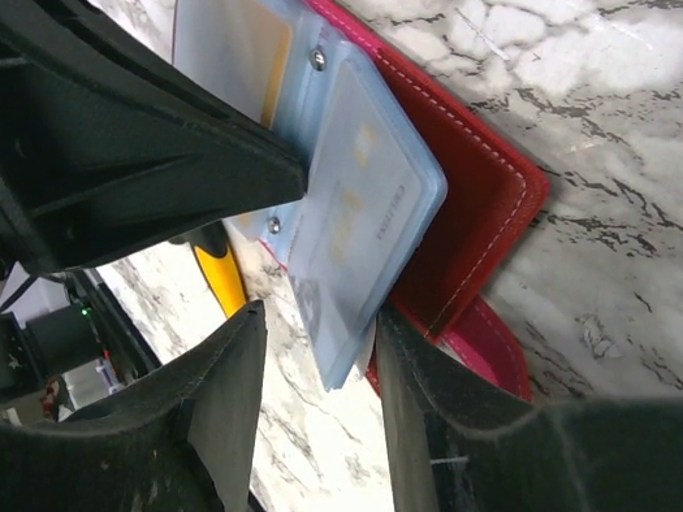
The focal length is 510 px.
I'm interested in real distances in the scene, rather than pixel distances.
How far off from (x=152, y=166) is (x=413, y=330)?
3.49 inches

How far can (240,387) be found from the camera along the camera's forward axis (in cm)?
10.9

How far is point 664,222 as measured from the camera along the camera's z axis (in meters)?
0.10

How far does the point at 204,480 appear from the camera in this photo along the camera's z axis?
0.08 metres

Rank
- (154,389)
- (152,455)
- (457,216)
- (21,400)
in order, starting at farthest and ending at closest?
(21,400) > (457,216) > (154,389) > (152,455)

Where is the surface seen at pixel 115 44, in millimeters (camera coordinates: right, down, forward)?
(-62, -57, 136)

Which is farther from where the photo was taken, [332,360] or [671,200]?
[332,360]

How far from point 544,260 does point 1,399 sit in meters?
0.49

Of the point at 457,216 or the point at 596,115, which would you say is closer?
the point at 596,115

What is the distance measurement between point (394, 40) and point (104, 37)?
3.06 inches

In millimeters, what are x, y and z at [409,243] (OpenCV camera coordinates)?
(16, -3, 124)

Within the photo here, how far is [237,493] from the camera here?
0.11 metres

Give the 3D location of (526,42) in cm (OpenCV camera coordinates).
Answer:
(3.9, -4.5, 10.7)

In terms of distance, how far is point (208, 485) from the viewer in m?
0.09

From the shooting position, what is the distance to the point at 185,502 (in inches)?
2.86

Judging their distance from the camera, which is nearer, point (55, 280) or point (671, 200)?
point (671, 200)

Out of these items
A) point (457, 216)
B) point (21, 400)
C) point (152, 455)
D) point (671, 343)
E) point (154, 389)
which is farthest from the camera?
point (21, 400)

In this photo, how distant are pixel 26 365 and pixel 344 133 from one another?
1.470ft

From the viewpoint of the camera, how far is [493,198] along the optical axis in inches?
4.74

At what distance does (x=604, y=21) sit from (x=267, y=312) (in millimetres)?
183

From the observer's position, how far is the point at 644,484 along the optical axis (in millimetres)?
30

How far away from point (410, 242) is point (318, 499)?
0.20m

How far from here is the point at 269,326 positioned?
24.4cm
